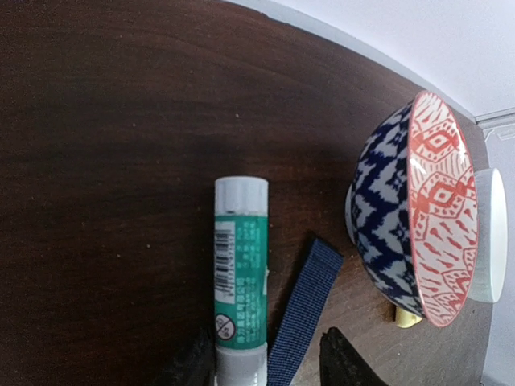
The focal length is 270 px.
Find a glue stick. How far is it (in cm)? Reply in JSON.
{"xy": [240, 196], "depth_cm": 8.7}
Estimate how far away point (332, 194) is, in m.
0.141
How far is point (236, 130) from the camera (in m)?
0.112
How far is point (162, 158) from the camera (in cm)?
9.4
